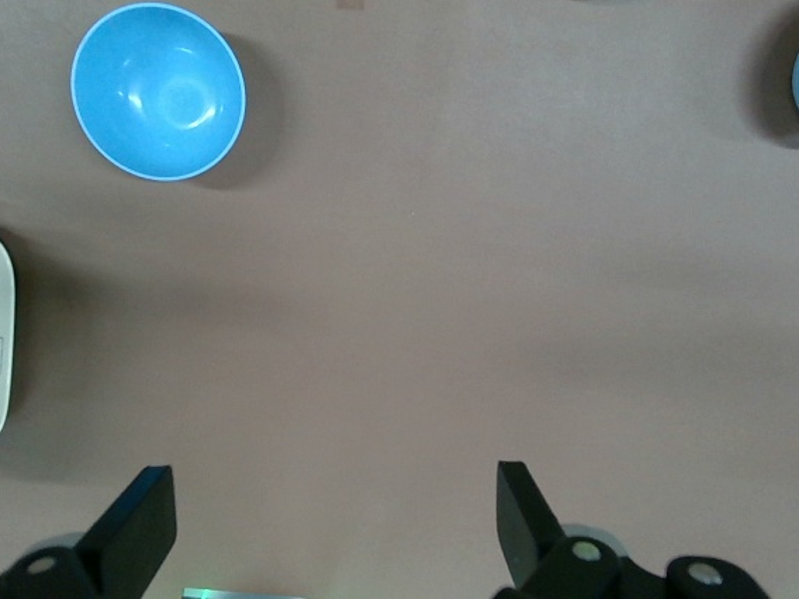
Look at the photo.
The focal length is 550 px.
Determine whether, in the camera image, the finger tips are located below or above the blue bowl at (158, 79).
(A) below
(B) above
A
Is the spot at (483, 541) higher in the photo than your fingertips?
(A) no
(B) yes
A
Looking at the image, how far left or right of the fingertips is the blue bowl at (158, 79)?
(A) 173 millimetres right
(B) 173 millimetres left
B
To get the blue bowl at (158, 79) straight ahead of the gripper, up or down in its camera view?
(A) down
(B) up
B
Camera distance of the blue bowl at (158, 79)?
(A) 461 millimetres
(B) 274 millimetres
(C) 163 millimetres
A
